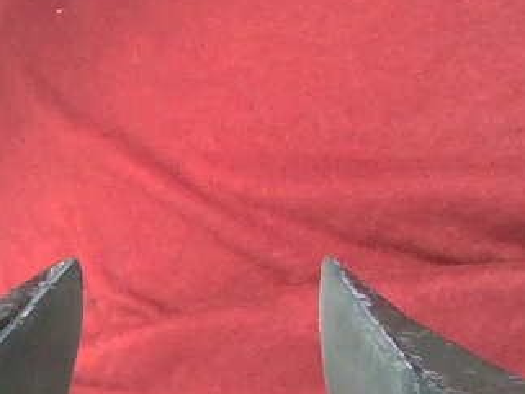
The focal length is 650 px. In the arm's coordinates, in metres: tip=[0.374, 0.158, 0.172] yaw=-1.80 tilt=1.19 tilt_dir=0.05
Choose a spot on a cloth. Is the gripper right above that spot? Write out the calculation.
Cloth: at (339, 53)
Going straight down, the gripper lands at: (418, 308)
Offset right in the picture: about -0.031 m
Offset up in the picture: about 0.125 m
Picture right, in the arm's axes = (cos(yaw), sin(yaw)) = (cos(-1.80), sin(-1.80)) = (-0.227, -0.974)
Picture up, in the arm's axes = (-sin(yaw), cos(yaw)) = (0.974, -0.227)
Move = offset right * picture right + offset up * picture up = -0.031 * (-0.227, -0.974) + 0.125 * (0.974, -0.227) = (0.129, 0.002) m
Target = tip + move = (0.374, 0.158) + (0.129, 0.002) = (0.503, 0.160) m
Distance to move = sqrt(0.129^2 + 0.002^2) = 0.129 m
Lined up (within 0.02 m)? 0.129 >= 0.02, so no
